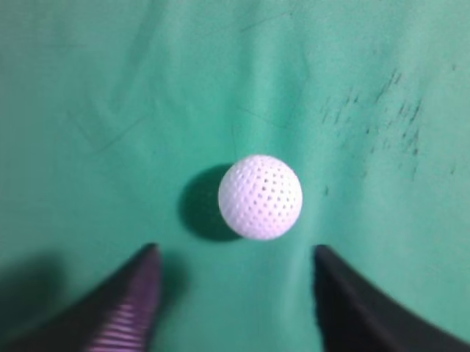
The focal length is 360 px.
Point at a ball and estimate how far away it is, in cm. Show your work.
Position in the image: (260, 190)
Endpoints: (260, 155), (260, 240)
Apparent size = 240 - 155 = 85 px
Actual size ≈ 3.8 cm
Distance = focal length · actual size / apparent size = 360 · 3.8 / 85 = 16.1 cm
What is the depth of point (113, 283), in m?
0.086
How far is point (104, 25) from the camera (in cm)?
19.9
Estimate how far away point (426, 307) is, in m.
0.195
